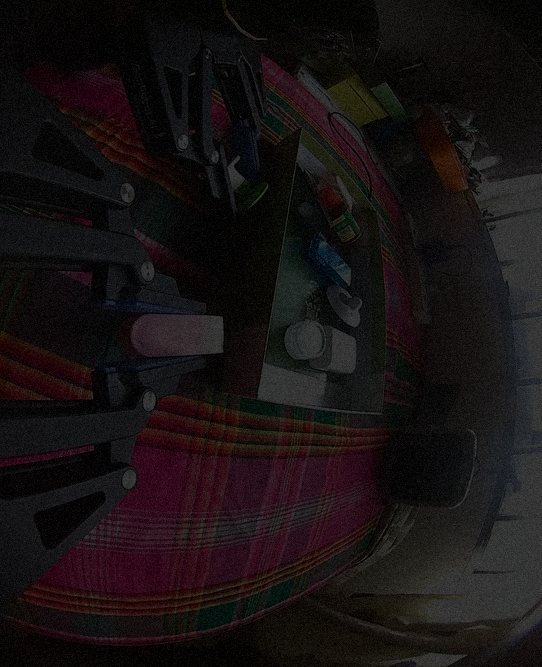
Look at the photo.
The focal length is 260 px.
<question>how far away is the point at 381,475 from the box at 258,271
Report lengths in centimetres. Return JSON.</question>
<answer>{"estimate_cm": 32.5}</answer>
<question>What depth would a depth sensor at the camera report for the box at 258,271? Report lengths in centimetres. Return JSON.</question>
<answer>{"estimate_cm": 15.2}</answer>
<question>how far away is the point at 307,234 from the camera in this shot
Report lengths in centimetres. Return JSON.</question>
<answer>{"estimate_cm": 21.1}</answer>
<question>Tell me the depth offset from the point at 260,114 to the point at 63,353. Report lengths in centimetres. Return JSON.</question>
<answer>{"estimate_cm": -4.7}</answer>
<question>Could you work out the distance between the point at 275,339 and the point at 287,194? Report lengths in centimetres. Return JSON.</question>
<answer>{"estimate_cm": 10.2}</answer>
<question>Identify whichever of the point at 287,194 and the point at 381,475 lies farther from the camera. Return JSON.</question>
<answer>{"estimate": "point at 381,475"}</answer>
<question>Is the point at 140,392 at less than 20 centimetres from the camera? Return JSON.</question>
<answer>{"estimate": true}</answer>
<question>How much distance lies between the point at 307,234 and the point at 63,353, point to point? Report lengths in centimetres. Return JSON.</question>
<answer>{"estimate_cm": 20.1}</answer>
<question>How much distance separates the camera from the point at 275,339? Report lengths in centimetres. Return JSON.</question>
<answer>{"estimate_cm": 17.8}</answer>
